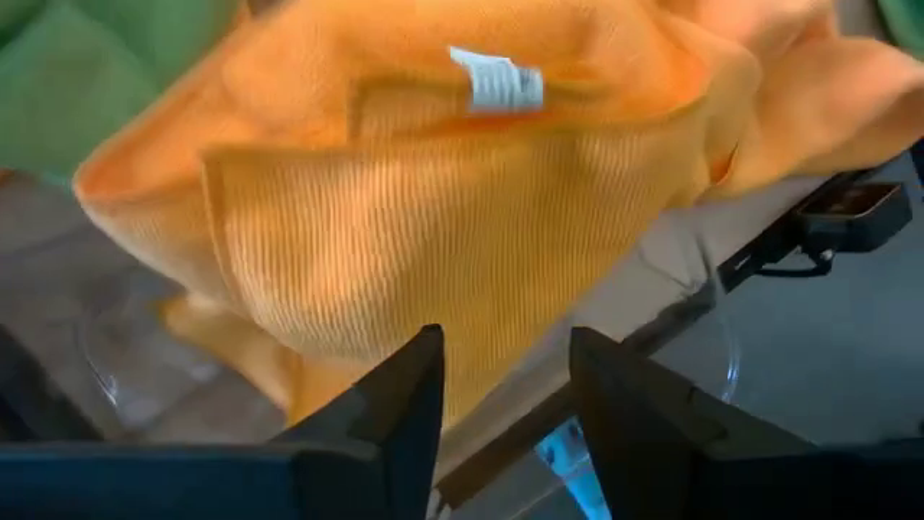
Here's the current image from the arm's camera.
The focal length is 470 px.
<question>Please say distance from gripper finger tip until the green towel seen at (94, 52). Give it in mm. Use a full sentence.</question>
<answer>The green towel seen at (94, 52) lies roughly 190 mm from the fingertips.</answer>
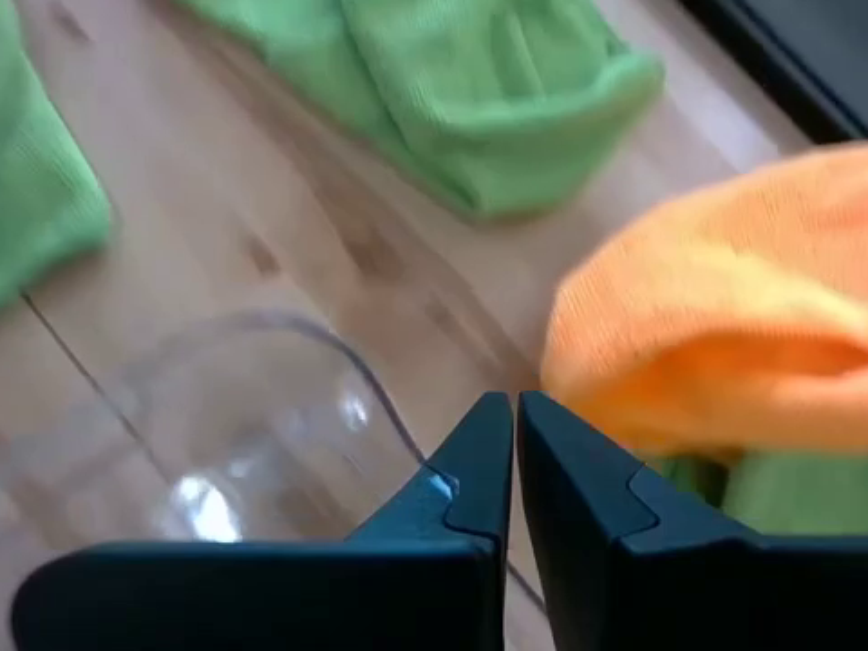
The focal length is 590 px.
<question>Please say distance from gripper finger tip until the green towel seen at (496, 89). Give it in mm. Use a full sentence.</question>
<answer>The green towel seen at (496, 89) lies roughly 210 mm from the fingertips.</answer>
